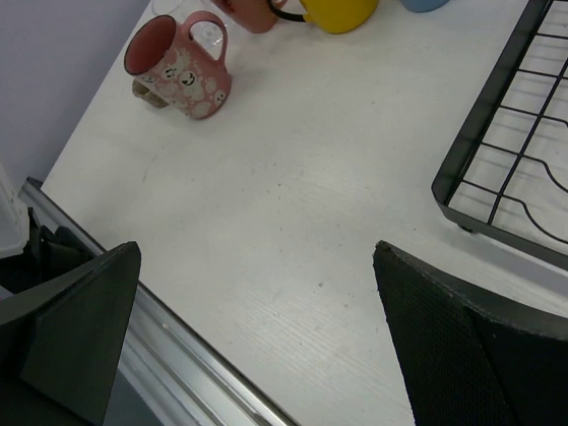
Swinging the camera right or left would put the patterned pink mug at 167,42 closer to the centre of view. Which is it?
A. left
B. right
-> A. left
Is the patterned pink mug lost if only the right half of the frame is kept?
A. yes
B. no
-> A. yes
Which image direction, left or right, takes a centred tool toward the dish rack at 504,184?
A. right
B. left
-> A. right
